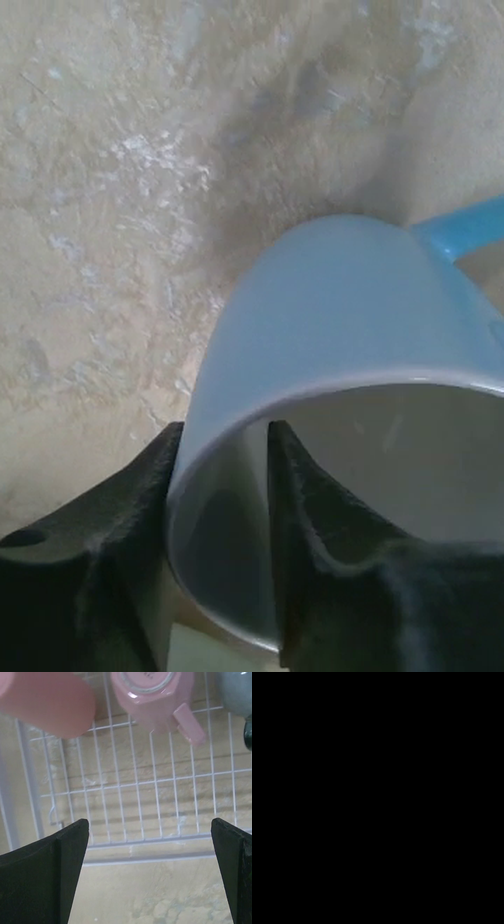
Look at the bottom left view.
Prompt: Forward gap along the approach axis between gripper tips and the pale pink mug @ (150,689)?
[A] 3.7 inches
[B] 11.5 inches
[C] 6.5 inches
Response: [A]

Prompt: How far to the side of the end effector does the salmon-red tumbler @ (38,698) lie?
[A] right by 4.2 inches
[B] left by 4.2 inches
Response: [B]

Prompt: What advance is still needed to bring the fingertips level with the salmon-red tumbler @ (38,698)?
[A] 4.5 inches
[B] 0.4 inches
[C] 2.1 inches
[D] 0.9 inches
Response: [A]

